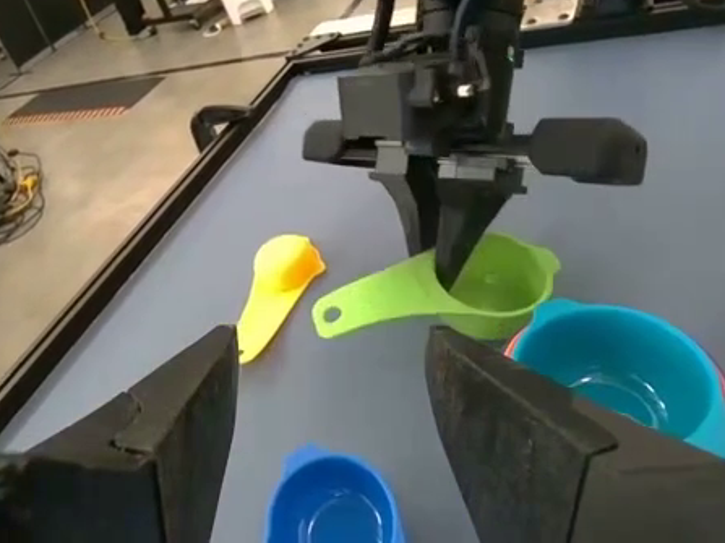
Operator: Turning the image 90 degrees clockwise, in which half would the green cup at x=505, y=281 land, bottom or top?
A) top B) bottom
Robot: B
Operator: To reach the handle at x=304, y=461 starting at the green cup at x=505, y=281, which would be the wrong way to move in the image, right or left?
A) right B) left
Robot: A
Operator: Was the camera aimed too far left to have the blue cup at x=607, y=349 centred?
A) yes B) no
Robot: A
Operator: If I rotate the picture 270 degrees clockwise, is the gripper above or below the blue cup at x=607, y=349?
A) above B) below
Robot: B
